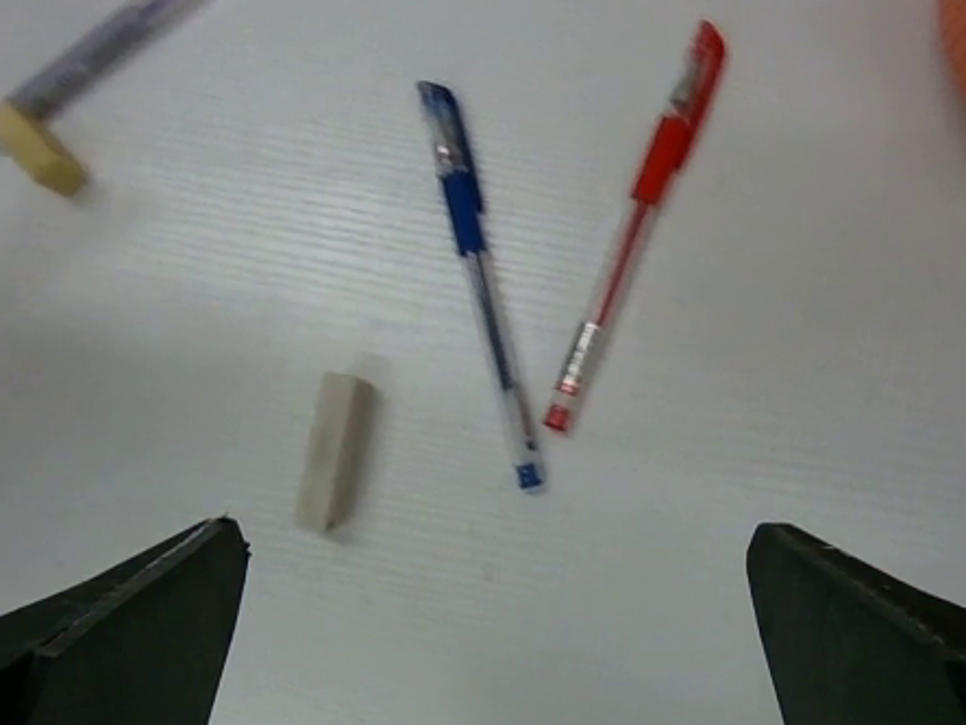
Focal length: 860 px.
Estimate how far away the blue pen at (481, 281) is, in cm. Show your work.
True size: about 14.6 cm
Opposite edges: (437, 86), (528, 490)
Size in the image = sqrt((528 - 437)^2 + (490 - 86)^2) = 414 px
Distance from the camera = focal length * true size / size in the image = 860 * 14.6 / 414 = 30.3 cm
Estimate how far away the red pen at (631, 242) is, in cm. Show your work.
True size: about 14.7 cm
Opposite edges: (555, 430), (717, 33)
Size in the image = sqrt((717 - 555)^2 + (430 - 33)^2) = 429 px
Distance from the camera = focal length * true size / size in the image = 860 * 14.7 / 429 = 29.5 cm
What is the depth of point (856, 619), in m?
0.104
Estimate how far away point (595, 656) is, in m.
0.288
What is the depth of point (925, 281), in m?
0.281
